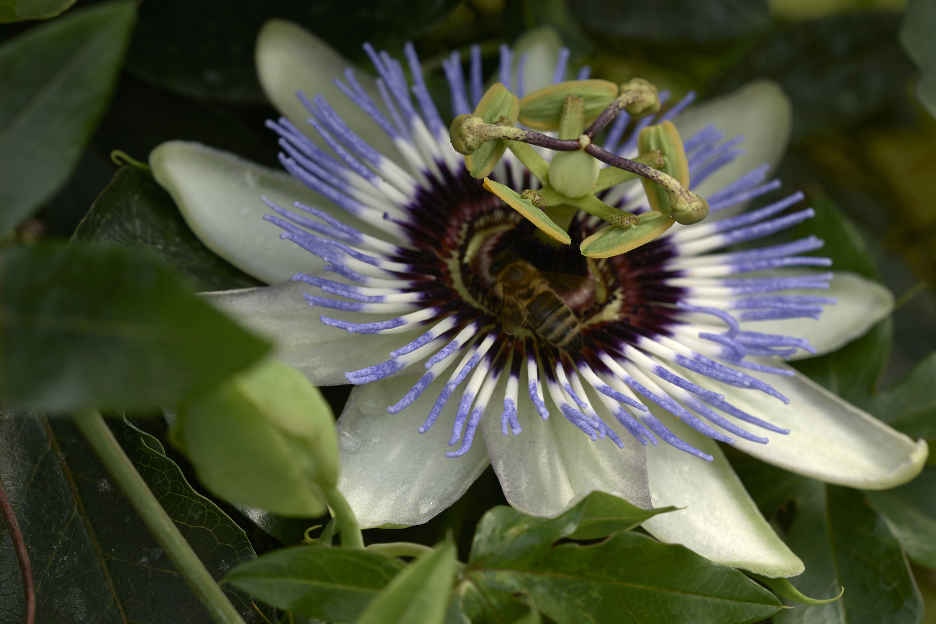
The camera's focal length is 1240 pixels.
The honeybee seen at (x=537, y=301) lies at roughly 11 cm from the camera.
